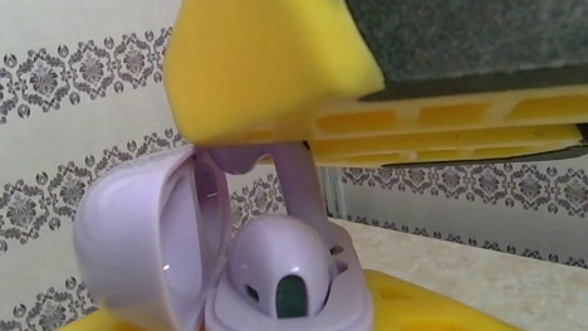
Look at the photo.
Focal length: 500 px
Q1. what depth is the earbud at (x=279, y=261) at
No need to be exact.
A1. Along the camera's viewing axis, the earbud at (x=279, y=261) is 0.06 m out.

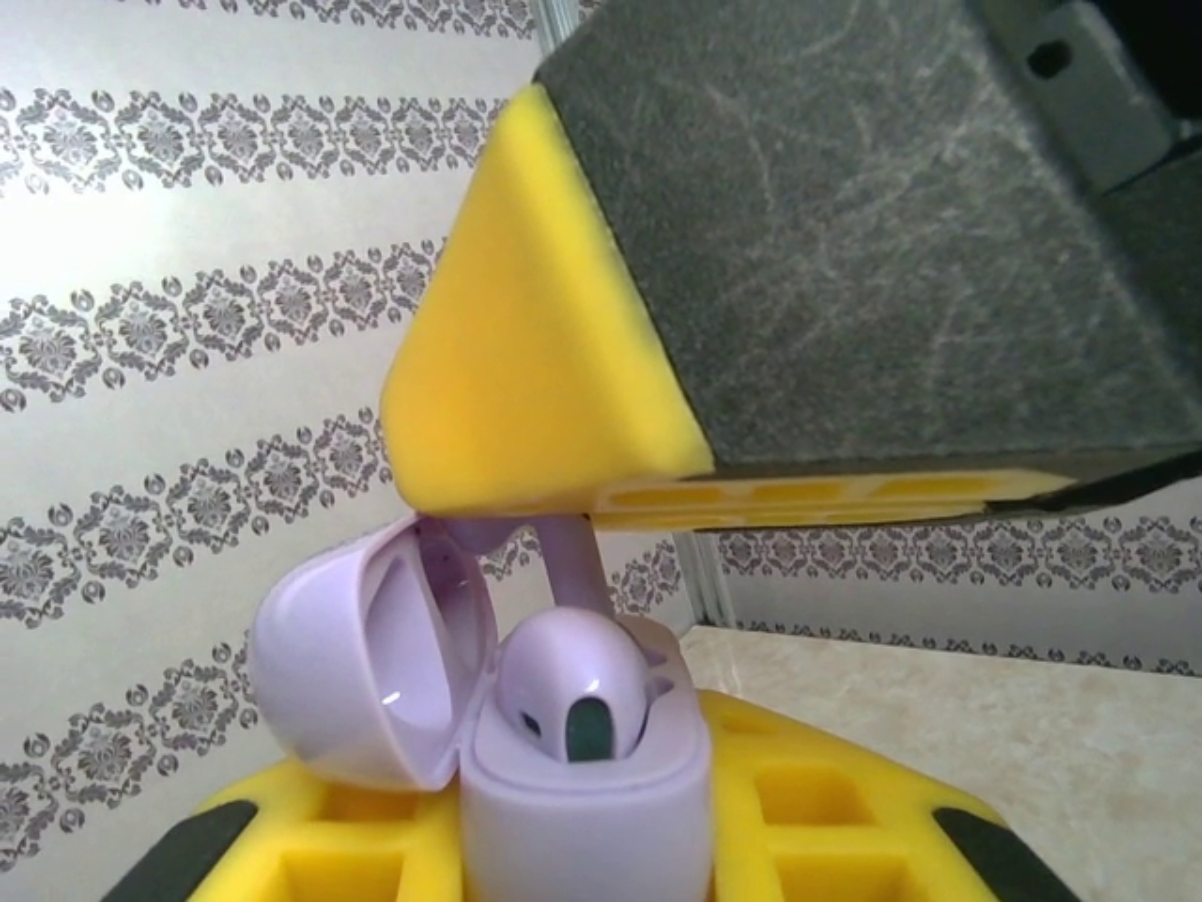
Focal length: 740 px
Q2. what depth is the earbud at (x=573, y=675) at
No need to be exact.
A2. Along the camera's viewing axis, the earbud at (x=573, y=675) is 0.06 m out.

